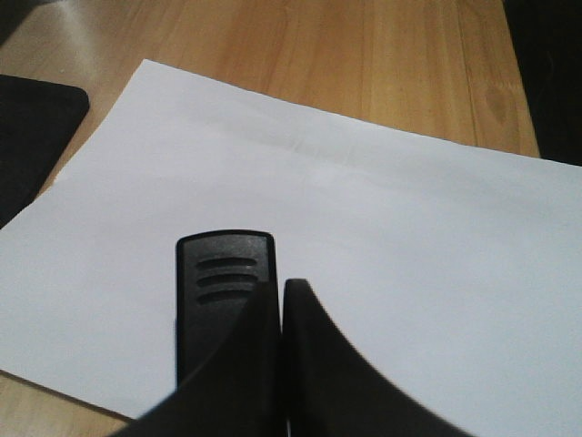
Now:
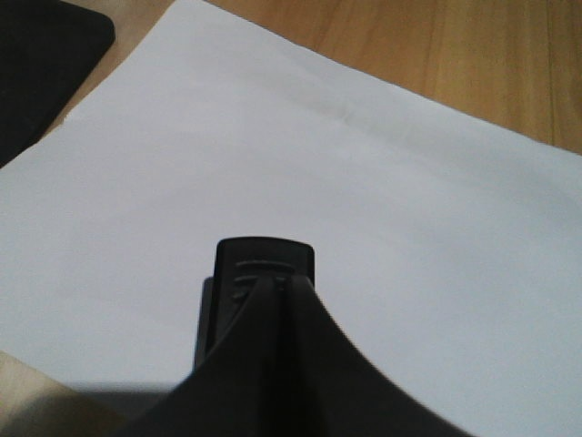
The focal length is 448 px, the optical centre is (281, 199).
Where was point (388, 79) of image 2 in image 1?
[329, 109]
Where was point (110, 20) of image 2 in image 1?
[84, 91]
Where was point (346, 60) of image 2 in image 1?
[291, 98]
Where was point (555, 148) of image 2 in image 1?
[477, 148]
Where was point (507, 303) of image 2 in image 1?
[448, 283]
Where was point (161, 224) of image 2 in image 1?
[146, 258]
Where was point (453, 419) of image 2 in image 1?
[411, 386]
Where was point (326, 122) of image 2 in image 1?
[279, 153]
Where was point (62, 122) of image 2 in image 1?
[52, 184]
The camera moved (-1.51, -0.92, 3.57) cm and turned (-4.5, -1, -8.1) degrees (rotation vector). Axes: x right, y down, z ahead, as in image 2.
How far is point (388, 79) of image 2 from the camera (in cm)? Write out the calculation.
Match in image 1: (329, 109)
Lens distortion: small
Without the rotation = (329, 109) rotated by (4.5, 1, 8.1) degrees = (353, 80)
Parallax in x = 353 - 388 = -35 px
Pixels from centre = 353 - 281 = 72 px
Depth = (focal length · move right - pixels from centre · move ahead) / parallax = (448 · (-1.51) - 72 · 3.57) / (-35) = (-676.48 - 257.04) / (-35) = -933.52 / (-35) = 26.7 cm
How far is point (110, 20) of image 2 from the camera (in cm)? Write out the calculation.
Match in image 1: (84, 91)
Lens distortion: small
Without the rotation = (84, 91) rotated by (4.5, 1, 8.1) degrees = (108, 27)
Parallax in y = 27 - 20 = 7 px, too small to triangulate
Estimated depth ≈ 26.1 cm
